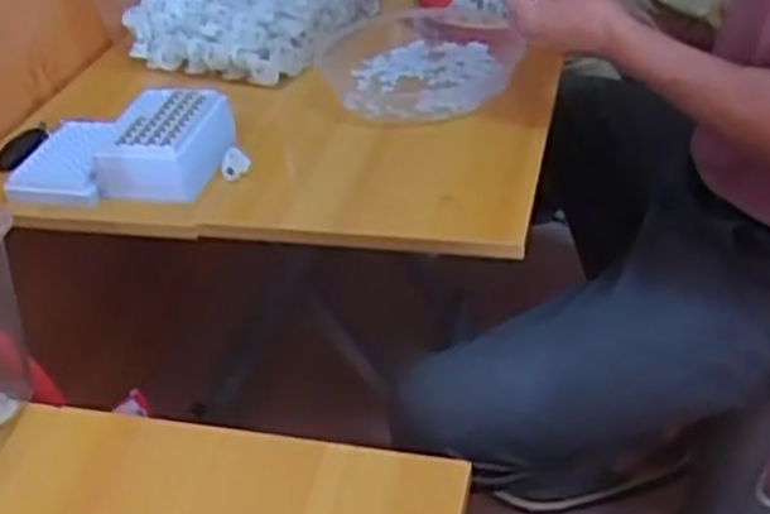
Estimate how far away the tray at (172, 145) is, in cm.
89.2
